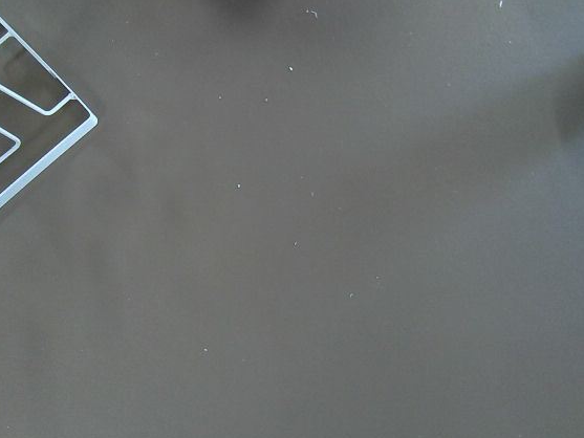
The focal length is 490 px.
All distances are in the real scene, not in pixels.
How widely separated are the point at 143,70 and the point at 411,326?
303mm

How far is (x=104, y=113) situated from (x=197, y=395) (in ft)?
0.782

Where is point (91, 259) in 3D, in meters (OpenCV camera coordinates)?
(-0.158, 0.032, 0.379)

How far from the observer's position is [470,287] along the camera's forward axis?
392mm

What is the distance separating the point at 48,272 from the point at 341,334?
234 mm

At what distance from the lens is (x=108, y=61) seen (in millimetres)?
405

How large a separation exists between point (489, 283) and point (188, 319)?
23.9 centimetres

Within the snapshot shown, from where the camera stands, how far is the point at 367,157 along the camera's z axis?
404 millimetres

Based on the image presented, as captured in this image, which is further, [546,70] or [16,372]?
[546,70]

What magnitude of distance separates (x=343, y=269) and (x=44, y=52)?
0.308m

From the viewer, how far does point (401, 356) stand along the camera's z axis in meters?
0.381

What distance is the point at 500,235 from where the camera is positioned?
0.400 metres

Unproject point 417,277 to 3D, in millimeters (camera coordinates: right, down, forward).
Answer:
(100, 46, 391)

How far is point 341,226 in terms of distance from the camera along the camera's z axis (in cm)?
39.4

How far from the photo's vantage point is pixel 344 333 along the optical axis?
381 mm

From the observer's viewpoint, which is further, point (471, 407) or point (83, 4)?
point (83, 4)

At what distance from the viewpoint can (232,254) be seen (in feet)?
1.266

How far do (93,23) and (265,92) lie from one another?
0.521 feet

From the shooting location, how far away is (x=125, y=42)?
1.340 ft

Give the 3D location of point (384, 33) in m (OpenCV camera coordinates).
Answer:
(0.079, -0.160, 0.422)

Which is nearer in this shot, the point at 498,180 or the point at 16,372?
the point at 16,372
